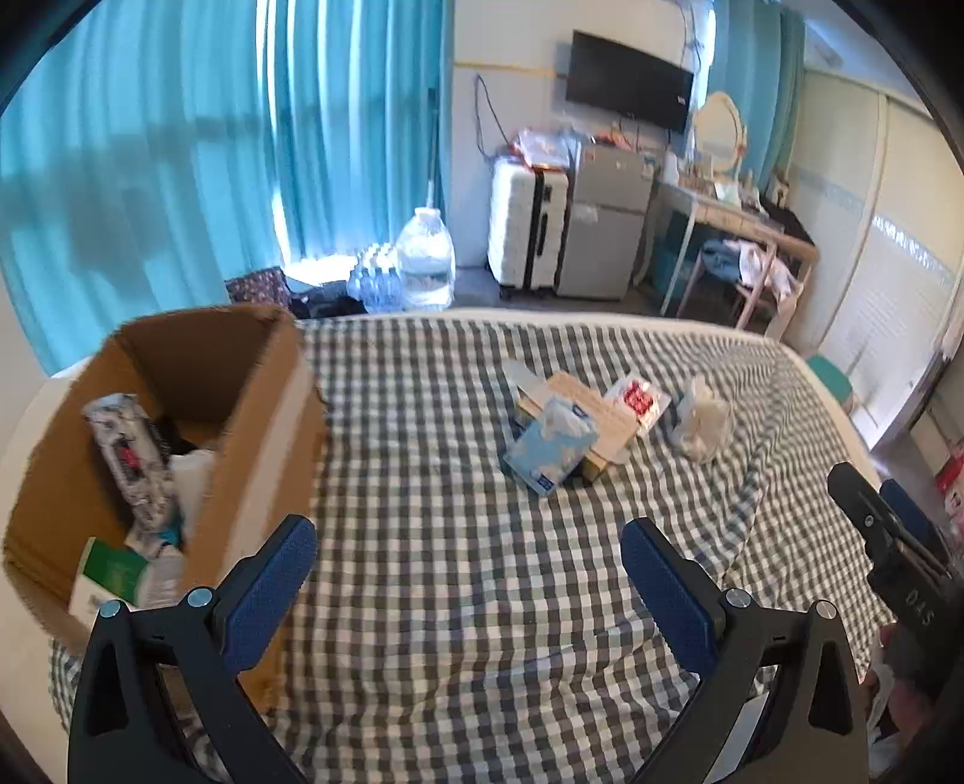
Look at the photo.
Prompt: Compared with the small fridge near x=610, y=181, is the blue tissue pack the object that calls for a wider grip from the robot hand?
Response: no

Prompt: If both sat the same distance from one lamp, which of the small fridge near x=610, y=181 or the blue tissue pack would cast the smaller shadow?
Response: the blue tissue pack

